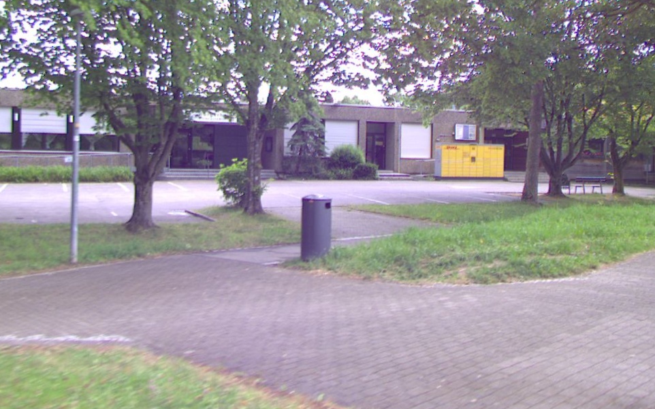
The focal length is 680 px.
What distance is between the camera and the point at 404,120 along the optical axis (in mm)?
41560

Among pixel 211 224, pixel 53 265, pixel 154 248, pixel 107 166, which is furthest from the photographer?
pixel 107 166

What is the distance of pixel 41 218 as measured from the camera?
1803 centimetres

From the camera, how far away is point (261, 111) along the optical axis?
18.6 meters

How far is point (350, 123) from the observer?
40.1 meters

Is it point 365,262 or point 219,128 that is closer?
point 365,262

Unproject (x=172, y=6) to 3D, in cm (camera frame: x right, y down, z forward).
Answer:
(-270, -331, 1144)

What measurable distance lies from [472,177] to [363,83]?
23728 millimetres

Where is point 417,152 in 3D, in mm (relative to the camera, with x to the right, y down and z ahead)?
(5510, -3128, 42029)

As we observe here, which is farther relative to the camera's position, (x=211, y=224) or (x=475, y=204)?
(x=475, y=204)

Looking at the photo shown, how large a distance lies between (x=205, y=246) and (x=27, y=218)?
7.36m

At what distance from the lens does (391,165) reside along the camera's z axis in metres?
41.8

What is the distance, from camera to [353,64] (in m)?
19.8

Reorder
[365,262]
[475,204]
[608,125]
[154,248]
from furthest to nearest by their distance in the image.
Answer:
[608,125] > [475,204] > [154,248] > [365,262]

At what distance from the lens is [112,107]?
15.6 m

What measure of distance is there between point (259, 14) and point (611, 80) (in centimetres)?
1906

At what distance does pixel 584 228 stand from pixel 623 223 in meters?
1.16

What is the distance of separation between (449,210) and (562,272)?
42.7 feet

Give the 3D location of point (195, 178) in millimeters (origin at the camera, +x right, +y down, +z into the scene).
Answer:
(-6902, -1325, 35126)

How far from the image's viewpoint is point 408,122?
4173cm

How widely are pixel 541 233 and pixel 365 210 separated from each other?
1162 centimetres

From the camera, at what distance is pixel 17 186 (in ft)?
91.7

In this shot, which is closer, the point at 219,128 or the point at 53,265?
the point at 53,265
